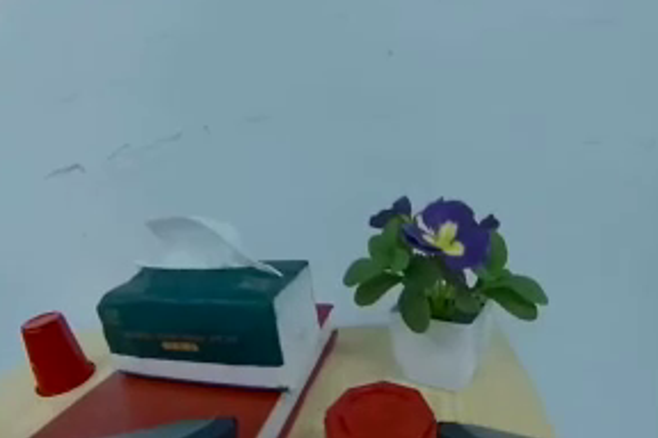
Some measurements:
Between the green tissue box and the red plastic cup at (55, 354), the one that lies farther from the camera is the red plastic cup.
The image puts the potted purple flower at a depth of 200 mm.
